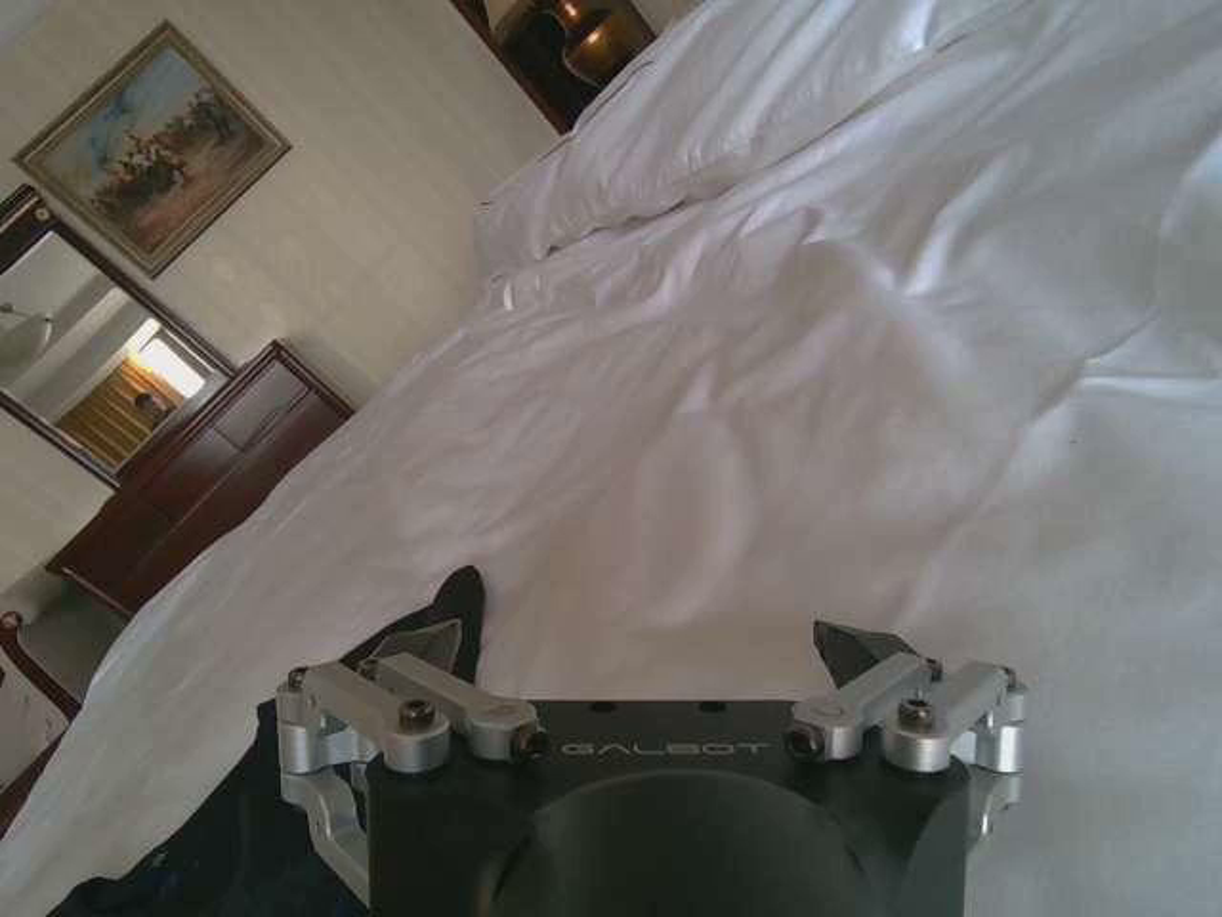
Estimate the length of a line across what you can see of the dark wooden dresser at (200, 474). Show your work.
Actual span ~ 112.5 cm
Endpoints: (86, 587), (308, 369)
Span in the image = sqrt((308 - 86)**2 + (587 - 369)**2) = 311 px
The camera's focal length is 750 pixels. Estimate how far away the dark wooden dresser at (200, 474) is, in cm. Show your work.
Depth = focal length * actual span / span in the image = 750 * 112.5 / 311 = 271.3 cm
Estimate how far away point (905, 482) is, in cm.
23.3
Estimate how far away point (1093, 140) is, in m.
0.267
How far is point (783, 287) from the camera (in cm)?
42.1
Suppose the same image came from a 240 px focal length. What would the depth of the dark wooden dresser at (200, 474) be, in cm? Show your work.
Depth = focal length * actual span / span in the image = 240 * 112.5 / 311 = 86.8 cm
